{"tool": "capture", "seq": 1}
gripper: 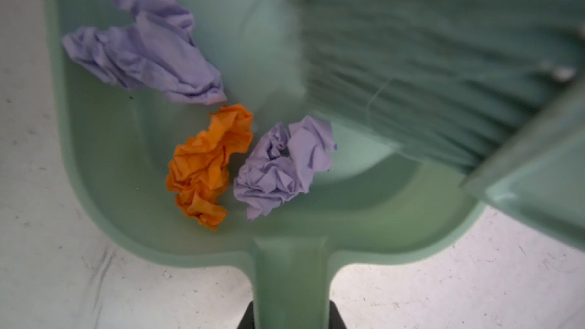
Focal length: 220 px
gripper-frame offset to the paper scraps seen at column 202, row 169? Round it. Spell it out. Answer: left: three centimetres, up: six centimetres, forward: two centimetres
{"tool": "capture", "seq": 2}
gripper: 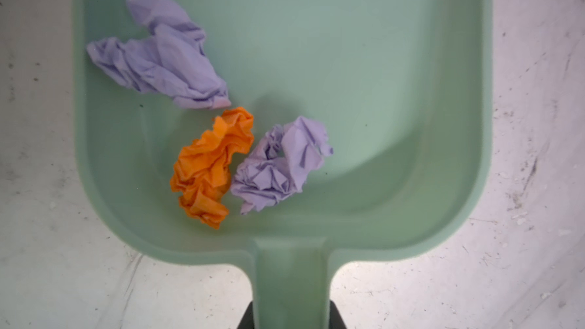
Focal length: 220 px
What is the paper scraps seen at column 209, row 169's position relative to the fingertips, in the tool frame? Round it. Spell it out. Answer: left: three centimetres, up: six centimetres, forward: two centimetres
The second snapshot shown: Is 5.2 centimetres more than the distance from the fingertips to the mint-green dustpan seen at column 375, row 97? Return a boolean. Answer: false
